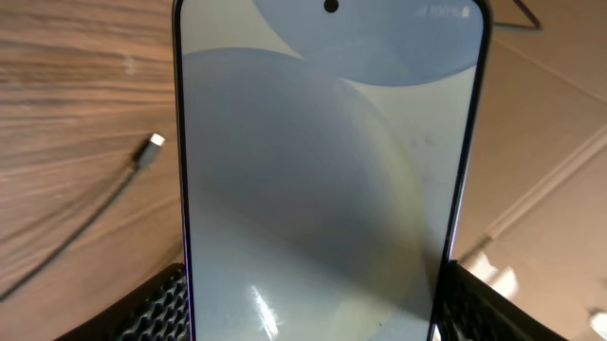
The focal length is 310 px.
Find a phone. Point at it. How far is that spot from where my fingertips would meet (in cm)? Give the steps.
Where the fingertips would meet: at (301, 280), depth: about 9.5 cm
Phone: at (327, 85), depth: about 7.5 cm
Forward = object depth - fingertip depth = 7.5 - 9.5 = -2.0 cm
Right of the fingertips: about 0.7 cm
Down from the fingertips: about -5.4 cm
Distance = sqrt(forward^2 + right^2 + down^2) = sqrt((-2.0)^2 + 0.7^2 + (-5.4)^2) = 5.8 cm
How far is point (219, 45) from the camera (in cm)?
7.4
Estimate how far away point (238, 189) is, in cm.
8.2
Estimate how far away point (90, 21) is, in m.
0.156
